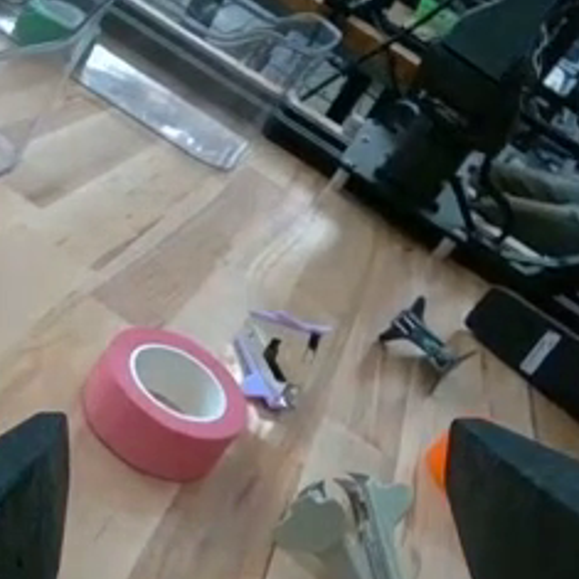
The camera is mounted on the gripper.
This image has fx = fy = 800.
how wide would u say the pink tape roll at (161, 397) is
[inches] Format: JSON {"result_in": 2.3}
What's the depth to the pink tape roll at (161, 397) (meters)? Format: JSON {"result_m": 0.324}
